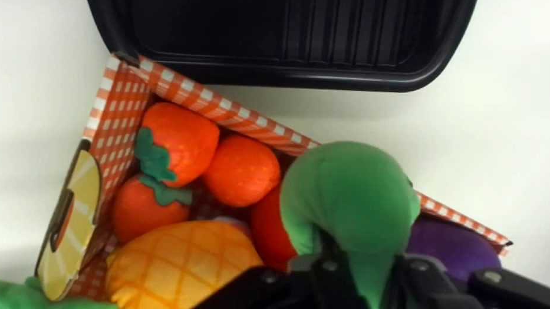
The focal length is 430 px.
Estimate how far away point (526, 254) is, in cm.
41.3
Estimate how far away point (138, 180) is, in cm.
27.4
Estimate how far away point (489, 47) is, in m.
0.337
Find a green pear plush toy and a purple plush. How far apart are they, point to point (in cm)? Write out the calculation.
Green pear plush toy: pixel (349, 198), depth ≈ 15.1 cm
Purple plush: pixel (443, 240), depth ≈ 25.0 cm
Gap across the image ≈ 7.7 cm
Depth gap = 25.0 - 15.1 = 9.9 cm
Total distance = sqrt(gap across the image^2 + depth gap^2) = sqrt(7.7^2 + 9.9^2) = 12.5 cm
